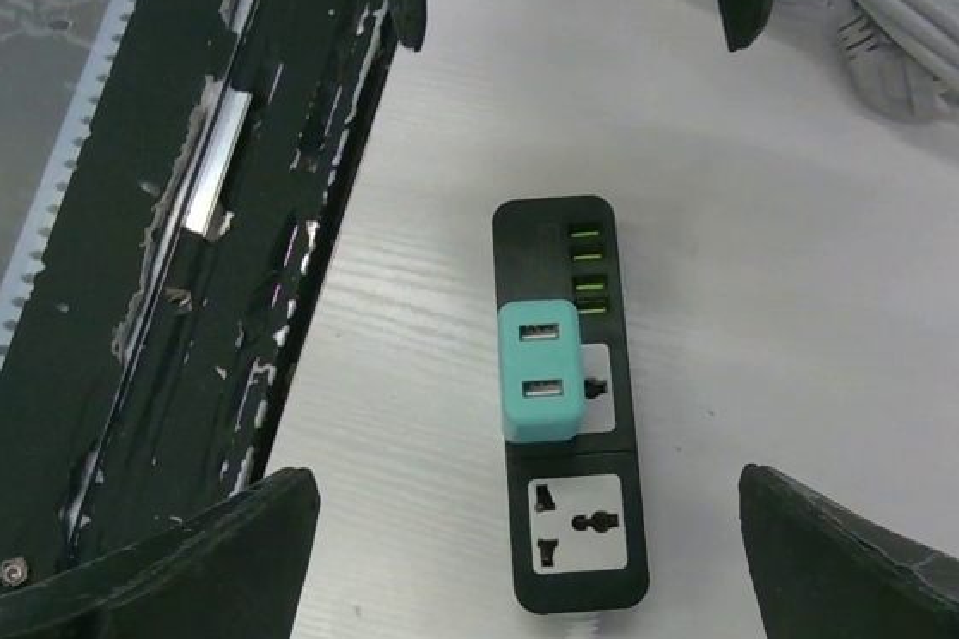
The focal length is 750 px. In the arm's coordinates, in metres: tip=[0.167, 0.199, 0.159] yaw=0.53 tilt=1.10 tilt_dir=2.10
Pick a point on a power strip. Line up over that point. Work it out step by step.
Power strip: pixel (578, 521)
Where the gripper would land: (522, 513)
Offset right in the picture ≈ 0.020 m
Offset up in the picture ≈ -0.003 m
Picture right, in the arm's axes = (cos(yaw), sin(yaw)) = (cos(0.53), sin(0.53)) = (0.863, 0.506)
Picture up, in the arm's axes = (-sin(yaw), cos(yaw)) = (-0.506, 0.863)
Move = offset right × picture right + offset up × picture up = 0.020 × (0.863, 0.506) + (-0.003) × (-0.506, 0.863) = (0.019, 0.008) m
New position = tip + move = (0.167, 0.199) + (0.019, 0.008) = (0.186, 0.207) m
Distance to move = √(0.019² + 0.008²) = 0.021 m
Lined up to begin with (within 0.02 m)? 0.021 ≥ 0.02, so no
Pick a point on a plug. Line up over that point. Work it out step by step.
Plug: pixel (542, 366)
Where the gripper would land: (522, 513)
Offset right in the picture ≈ 0.006 m
Offset up in the picture ≈ 0.042 m
Picture right, in the arm's axes = (cos(yaw), sin(yaw)) = (cos(0.53), sin(0.53)) = (0.863, 0.506)
Picture up, in the arm's axes = (-sin(yaw), cos(yaw)) = (-0.506, 0.863)
Move = offset right × picture right + offset up × picture up = 0.006 × (0.863, 0.506) + 0.042 × (-0.506, 0.863) = (-0.016, 0.039) m
New position = tip + move = (0.167, 0.199) + (-0.016, 0.039) = (0.151, 0.238) m
Distance to move = √((-0.016)² + 0.039²) = 0.042 m
Lined up to begin with (within 0.02 m)? 0.042 ≥ 0.02, so no
